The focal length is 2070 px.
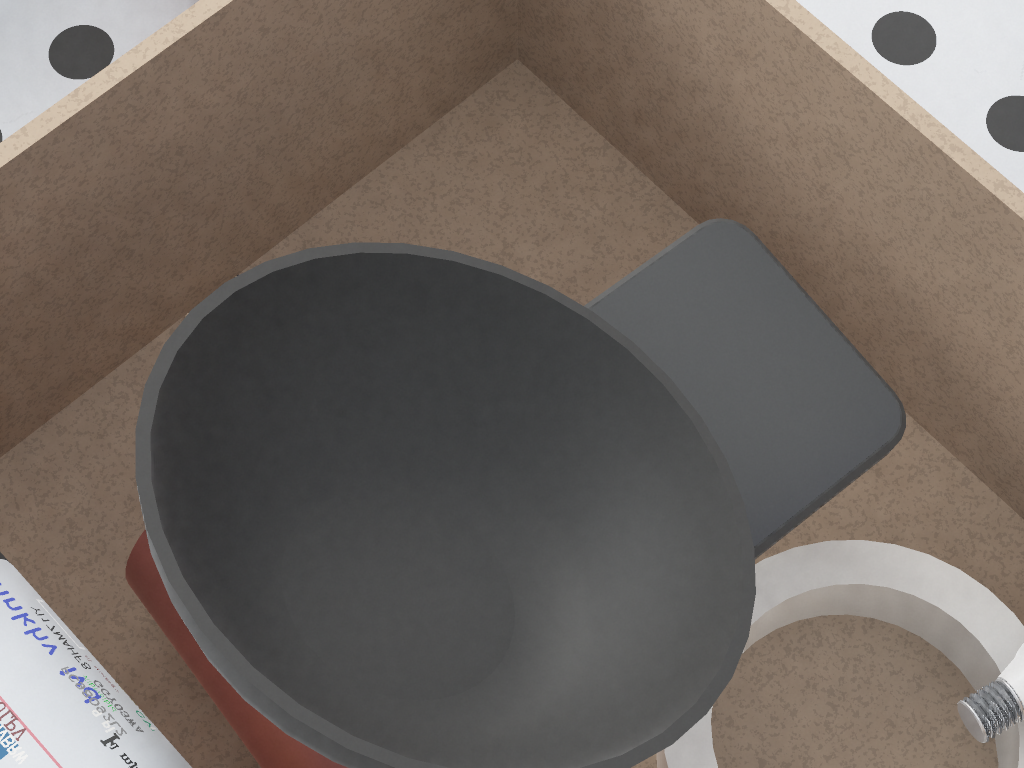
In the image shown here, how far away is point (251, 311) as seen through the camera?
0.44 metres

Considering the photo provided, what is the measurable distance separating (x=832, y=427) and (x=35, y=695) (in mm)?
198

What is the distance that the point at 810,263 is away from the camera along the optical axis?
56.1 cm

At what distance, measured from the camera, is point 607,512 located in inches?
18.47

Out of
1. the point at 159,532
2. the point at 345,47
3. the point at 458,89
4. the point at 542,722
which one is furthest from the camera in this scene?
the point at 458,89

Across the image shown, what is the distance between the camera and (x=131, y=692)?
0.54 m

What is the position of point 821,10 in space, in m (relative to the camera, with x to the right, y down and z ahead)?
(0.095, -0.114, 0.635)

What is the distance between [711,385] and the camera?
49.6 cm

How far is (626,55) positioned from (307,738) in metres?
0.25

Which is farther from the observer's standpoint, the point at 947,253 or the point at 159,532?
the point at 947,253

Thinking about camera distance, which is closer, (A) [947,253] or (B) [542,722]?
(B) [542,722]

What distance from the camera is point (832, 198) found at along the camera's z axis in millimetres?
528

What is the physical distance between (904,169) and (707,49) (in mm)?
66

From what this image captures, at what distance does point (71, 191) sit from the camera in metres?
0.50

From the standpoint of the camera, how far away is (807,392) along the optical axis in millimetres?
499

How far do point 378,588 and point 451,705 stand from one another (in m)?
0.03

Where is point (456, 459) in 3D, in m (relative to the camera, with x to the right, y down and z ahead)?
(-0.013, 0.017, 0.476)
